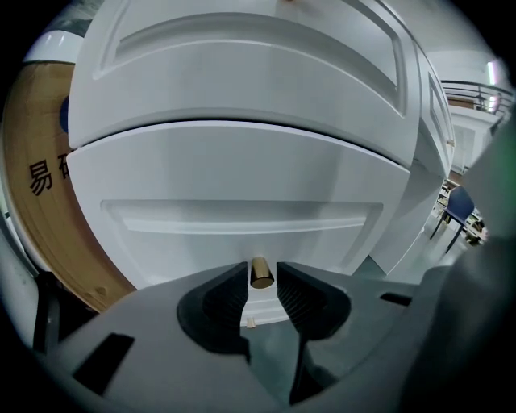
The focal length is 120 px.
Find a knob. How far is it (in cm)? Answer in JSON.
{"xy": [262, 273], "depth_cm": 9.5}
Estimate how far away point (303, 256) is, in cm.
12.3
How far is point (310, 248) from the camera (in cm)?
11.6
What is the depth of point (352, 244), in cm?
12.8
